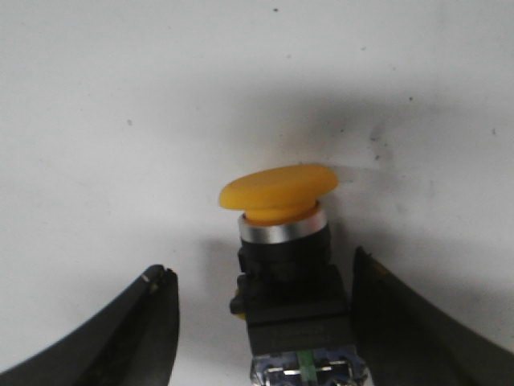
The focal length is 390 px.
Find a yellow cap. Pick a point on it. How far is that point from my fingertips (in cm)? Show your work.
Where the fingertips would meet: pixel (264, 292), depth ≈ 11.7 cm
Yellow cap: pixel (277, 196), depth ≈ 11.8 cm
Forward = object depth - fingertip depth = 11.8 - 11.7 = 0.1 cm
Right of the fingertips ≈ 0.4 cm
Down from the fingertips ≈ -2.8 cm
Distance = √(forward² + right² + down²) = √(0.1² + 0.4² + (-2.8)²) = 2.8 cm
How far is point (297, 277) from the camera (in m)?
0.124
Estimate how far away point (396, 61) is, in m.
0.139
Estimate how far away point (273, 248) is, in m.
0.121
